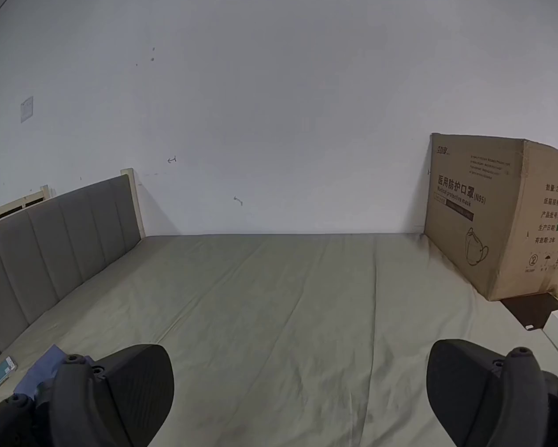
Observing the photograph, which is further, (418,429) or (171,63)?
(171,63)

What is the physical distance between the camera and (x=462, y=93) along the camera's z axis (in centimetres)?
85.2

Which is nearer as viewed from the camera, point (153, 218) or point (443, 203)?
point (443, 203)

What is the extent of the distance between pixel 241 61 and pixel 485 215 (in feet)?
3.754

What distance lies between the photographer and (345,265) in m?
0.871

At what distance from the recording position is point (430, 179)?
40.84 inches

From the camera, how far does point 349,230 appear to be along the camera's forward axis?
1.165 metres

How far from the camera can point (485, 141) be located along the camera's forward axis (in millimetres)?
591

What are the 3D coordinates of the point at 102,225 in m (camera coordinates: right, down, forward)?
(-0.801, 0.005, 0.963)

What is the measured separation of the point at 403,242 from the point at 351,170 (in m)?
0.399

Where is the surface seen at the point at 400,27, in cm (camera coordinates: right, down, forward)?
(52.4, -88.8, 80.6)

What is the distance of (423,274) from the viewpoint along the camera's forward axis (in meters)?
0.756

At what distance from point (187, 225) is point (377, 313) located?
1024 millimetres

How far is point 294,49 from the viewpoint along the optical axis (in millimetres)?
928

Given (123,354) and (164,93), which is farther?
(164,93)

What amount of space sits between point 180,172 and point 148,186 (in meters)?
0.217

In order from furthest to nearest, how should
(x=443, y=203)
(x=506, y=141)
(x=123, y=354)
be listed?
(x=443, y=203)
(x=506, y=141)
(x=123, y=354)

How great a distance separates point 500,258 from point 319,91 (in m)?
0.939

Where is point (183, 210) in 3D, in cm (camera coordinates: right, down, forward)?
(-49.6, -7.1, 124.4)

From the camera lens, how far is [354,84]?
3.111 ft

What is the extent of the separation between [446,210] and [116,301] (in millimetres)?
1287

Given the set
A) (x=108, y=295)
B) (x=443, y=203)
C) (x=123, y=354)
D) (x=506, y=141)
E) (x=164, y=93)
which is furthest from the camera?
(x=164, y=93)

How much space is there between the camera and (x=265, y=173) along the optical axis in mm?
1136
